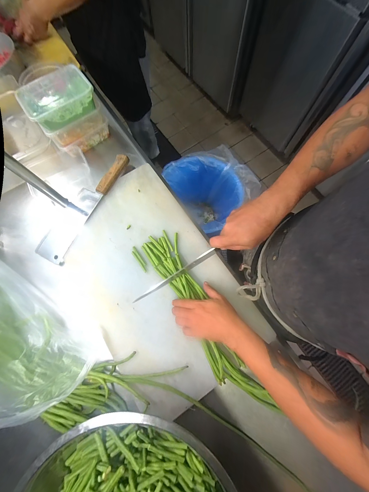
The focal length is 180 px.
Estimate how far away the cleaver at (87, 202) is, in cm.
51.9
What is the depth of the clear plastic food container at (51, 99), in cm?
48.7
